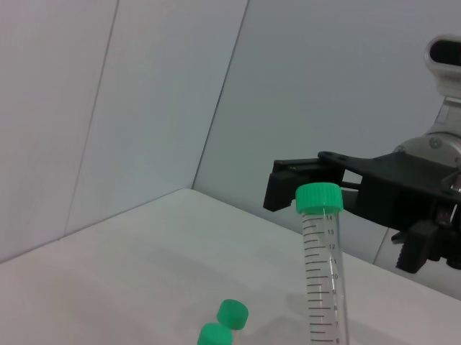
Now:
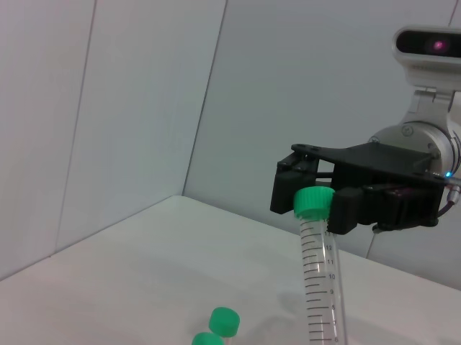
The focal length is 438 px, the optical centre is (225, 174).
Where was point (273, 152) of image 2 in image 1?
[286, 151]
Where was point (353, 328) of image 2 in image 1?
[359, 333]
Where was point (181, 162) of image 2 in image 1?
[194, 155]
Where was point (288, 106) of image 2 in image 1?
[305, 106]
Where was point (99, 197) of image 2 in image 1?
[111, 184]
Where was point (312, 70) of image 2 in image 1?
[332, 71]
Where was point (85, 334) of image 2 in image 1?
[92, 320]
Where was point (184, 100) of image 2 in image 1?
[201, 93]
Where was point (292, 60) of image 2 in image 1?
[313, 59]
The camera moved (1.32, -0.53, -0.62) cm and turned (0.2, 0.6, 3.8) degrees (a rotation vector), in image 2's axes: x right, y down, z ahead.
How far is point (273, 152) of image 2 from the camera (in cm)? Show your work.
Same point in image 1: (286, 151)
Lens distortion: small
With the camera's turn undone = (286, 151) rotated by (-0.2, -0.6, -3.8) degrees = (280, 149)
Parallax in x = 280 − 273 = 7 px, too small to triangulate
Estimated depth ≈ 84.7 cm
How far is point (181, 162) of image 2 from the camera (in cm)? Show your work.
Same point in image 1: (194, 155)
Lens distortion: small
With the camera's turn undone = (194, 155) rotated by (-0.2, -0.6, -3.8) degrees = (188, 159)
Parallax in x = 188 − 181 = 7 px, too small to triangulate
Estimated depth ≈ 85.6 cm
